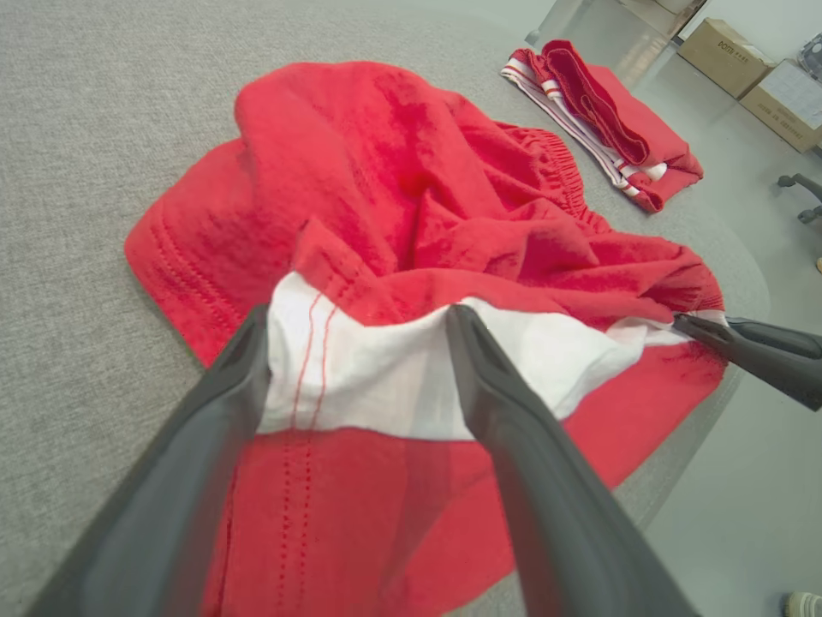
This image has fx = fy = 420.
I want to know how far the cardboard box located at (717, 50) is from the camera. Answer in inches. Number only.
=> 111.0
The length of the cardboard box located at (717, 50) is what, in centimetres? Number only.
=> 57.1
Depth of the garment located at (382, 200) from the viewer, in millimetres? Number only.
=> 189
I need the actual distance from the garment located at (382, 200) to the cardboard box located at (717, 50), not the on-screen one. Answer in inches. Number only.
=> 159.4
